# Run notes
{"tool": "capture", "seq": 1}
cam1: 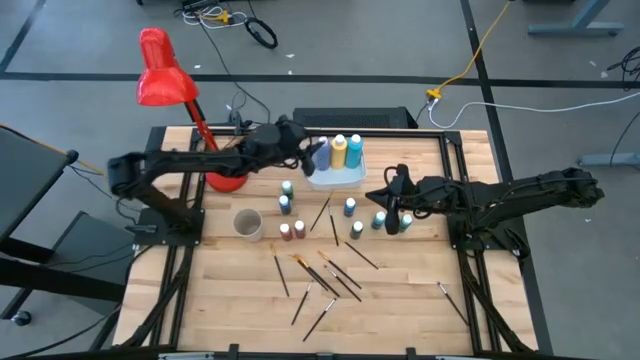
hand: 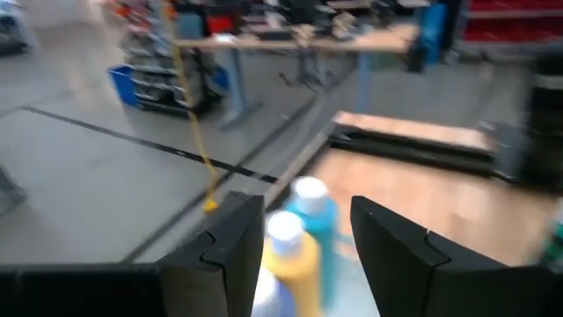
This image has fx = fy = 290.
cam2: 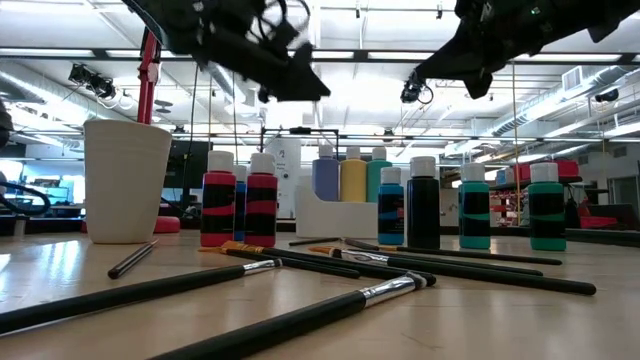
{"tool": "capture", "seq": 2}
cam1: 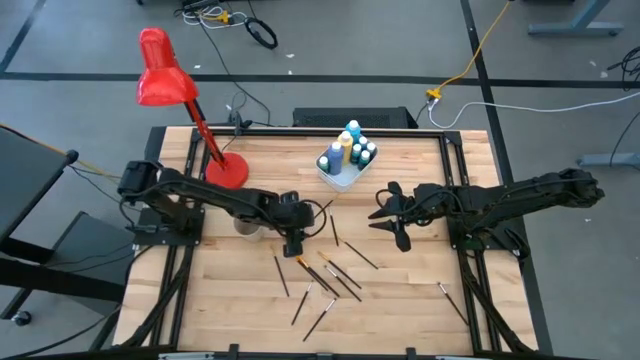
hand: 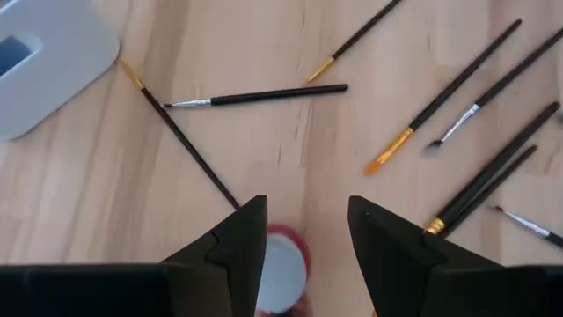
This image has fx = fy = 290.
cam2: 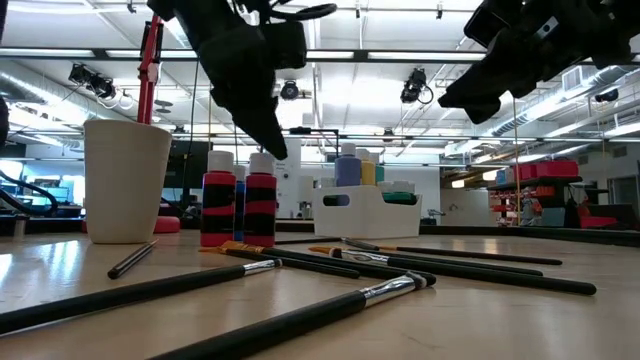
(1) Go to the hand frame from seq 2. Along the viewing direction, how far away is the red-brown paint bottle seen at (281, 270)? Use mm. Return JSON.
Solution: {"estimate_mm": 124}
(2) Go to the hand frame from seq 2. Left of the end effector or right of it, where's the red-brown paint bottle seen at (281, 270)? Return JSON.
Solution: {"estimate": "left"}
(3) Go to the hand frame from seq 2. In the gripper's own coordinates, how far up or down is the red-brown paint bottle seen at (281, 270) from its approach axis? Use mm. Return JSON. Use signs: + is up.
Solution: {"up_mm": -32}
